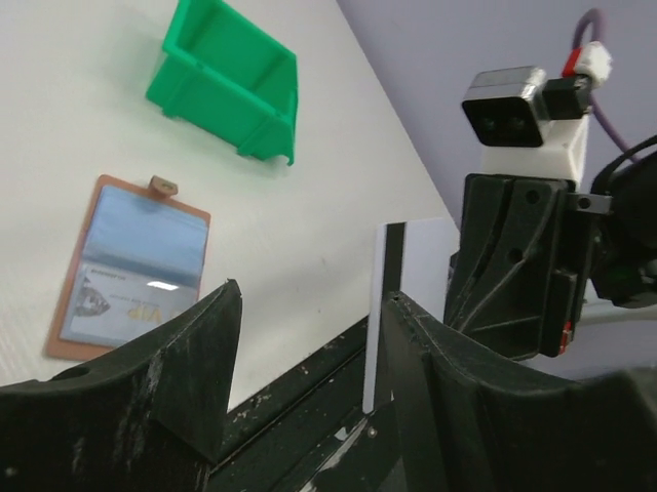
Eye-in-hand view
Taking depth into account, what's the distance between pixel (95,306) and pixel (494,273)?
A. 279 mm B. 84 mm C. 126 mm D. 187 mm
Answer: A. 279 mm
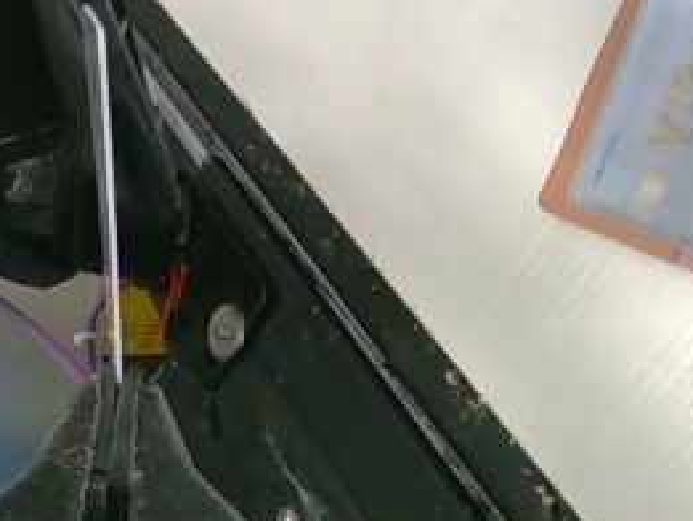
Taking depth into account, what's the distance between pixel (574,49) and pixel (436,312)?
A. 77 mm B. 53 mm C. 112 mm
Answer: C. 112 mm
